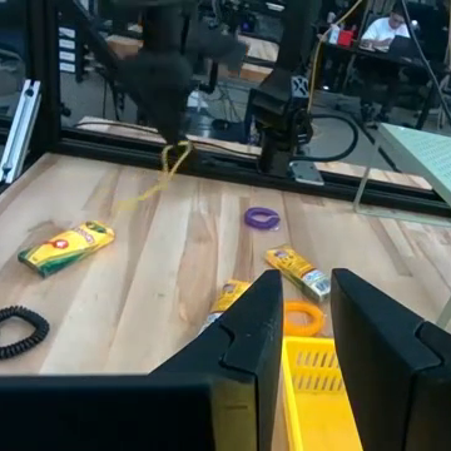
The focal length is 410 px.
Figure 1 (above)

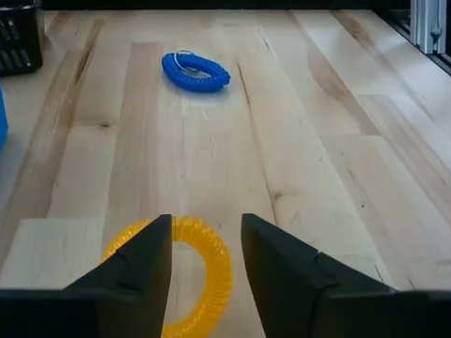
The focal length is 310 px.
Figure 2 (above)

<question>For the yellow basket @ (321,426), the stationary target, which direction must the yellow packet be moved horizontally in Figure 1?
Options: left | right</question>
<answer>right</answer>
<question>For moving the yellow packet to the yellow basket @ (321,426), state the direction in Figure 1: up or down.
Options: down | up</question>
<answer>down</answer>
